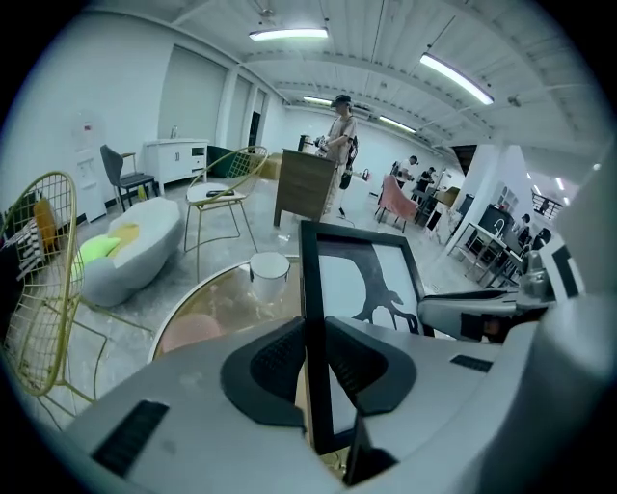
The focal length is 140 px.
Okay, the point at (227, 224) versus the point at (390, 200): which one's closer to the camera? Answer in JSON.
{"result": "point at (227, 224)"}
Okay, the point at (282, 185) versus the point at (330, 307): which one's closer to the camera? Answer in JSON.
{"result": "point at (330, 307)"}
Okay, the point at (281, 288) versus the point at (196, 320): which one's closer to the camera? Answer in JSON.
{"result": "point at (196, 320)"}
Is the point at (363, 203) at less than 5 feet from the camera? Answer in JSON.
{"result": false}
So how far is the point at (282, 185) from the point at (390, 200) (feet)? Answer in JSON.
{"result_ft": 6.2}
